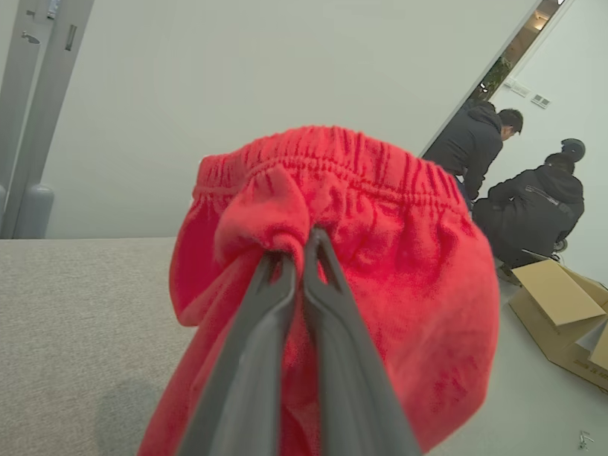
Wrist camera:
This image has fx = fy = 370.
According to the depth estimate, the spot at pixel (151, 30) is 20.1 in from the camera.
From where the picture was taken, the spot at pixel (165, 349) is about 12.1 in away.
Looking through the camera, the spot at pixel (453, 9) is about 34.6 in away.
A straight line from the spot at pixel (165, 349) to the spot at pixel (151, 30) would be 18.1 in long.
